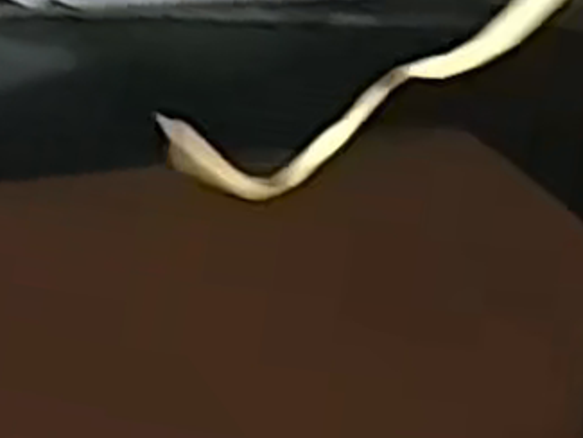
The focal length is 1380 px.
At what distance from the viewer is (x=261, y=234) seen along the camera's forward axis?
0.729 meters

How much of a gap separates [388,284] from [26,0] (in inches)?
18.27

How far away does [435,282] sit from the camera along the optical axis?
0.723 meters

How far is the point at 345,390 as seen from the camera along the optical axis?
72.3cm

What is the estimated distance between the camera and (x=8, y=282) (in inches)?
27.64

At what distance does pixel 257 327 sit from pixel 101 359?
0.083 meters

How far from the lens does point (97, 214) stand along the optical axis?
2.345 ft

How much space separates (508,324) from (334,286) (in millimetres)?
93

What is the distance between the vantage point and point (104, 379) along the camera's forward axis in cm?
71.4

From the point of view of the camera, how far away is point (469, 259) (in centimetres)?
72.5

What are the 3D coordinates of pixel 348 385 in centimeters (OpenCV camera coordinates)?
(3.0, 8.7, 72.3)

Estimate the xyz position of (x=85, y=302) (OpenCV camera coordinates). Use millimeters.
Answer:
(-107, 43, 714)

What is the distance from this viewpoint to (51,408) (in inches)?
27.80

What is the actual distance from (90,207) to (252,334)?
0.107 m

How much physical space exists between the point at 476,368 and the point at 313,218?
115 mm

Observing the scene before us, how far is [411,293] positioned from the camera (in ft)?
2.375

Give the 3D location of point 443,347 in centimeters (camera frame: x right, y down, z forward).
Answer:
(7.9, 6.7, 72.0)

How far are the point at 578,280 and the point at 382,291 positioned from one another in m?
0.109
